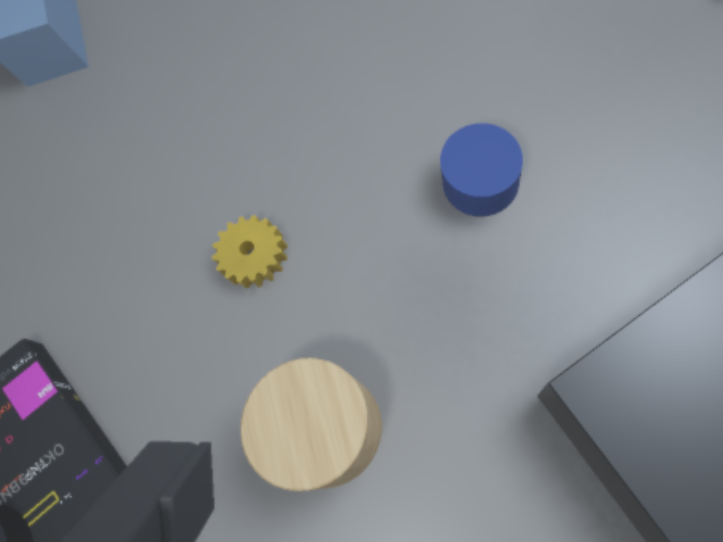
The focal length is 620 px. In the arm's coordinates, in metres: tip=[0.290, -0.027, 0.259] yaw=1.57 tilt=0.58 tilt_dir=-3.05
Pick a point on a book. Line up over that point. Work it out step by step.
Book: pixel (40, 474)
Going straight down, the gripper lands at: (478, 477)
Error right in the image ≈ -0.233 m
Error up in the image ≈ -0.007 m
Image right, in the arm's axes = (cos(yaw), sin(yaw)) = (cos(1.57), sin(1.57)) = (0.001, 1.000)
Image up, in the arm's axes = (-sin(yaw), cos(yaw)) = (-1.000, 0.001)
Move = error right * image right + error up * image up = -0.233 * (0.001, 1.000) + (-0.007) * (-1.000, 0.001) = (0.007, -0.233) m
Goal = tip + move = (0.290, -0.027) + (0.007, -0.233) = (0.297, -0.260) m
Distance to move = sqrt(0.007^2 + (-0.233)^2) = 0.233 m
Lined up before moving (within 0.02 m)? 0.233 >= 0.02, so no
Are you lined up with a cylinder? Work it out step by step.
Cylinder: pixel (310, 426)
Going straight down, the gripper lands at: (478, 477)
Error right in the image ≈ -0.081 m
Error up in the image ≈ 0.020 m
Image right, in the arm's axes = (cos(yaw), sin(yaw)) = (cos(1.57), sin(1.57)) = (0.001, 1.000)
Image up, in the arm's axes = (-sin(yaw), cos(yaw)) = (-1.000, 0.001)
Move = error right * image right + error up * image up = -0.081 * (0.001, 1.000) + 0.020 * (-1.000, 0.001) = (-0.020, -0.081) m
Goal = tip + move = (0.290, -0.027) + (-0.020, -0.081) = (0.270, -0.108) m
Distance to move = sqrt((-0.020)^2 + (-0.081)^2) = 0.083 m
Lined up (within 0.02 m)? 0.083 >= 0.02, so no
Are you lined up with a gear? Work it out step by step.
Gear: pixel (239, 248)
Going straight down, the gripper lands at: (478, 477)
Error right in the image ≈ -0.146 m
Error up in the image ≈ 0.123 m
Image right, in the arm's axes = (cos(yaw), sin(yaw)) = (cos(1.57), sin(1.57)) = (0.001, 1.000)
Image up, in the arm's axes = (-sin(yaw), cos(yaw)) = (-1.000, 0.001)
Move = error right * image right + error up * image up = -0.146 * (0.001, 1.000) + 0.123 * (-1.000, 0.001) = (-0.123, -0.146) m
Goal = tip + move = (0.290, -0.027) + (-0.123, -0.146) = (0.167, -0.173) m
Distance to move = sqrt((-0.123)^2 + (-0.146)^2) = 0.191 m
Lined up (within 0.02 m)? 0.191 >= 0.02, so no
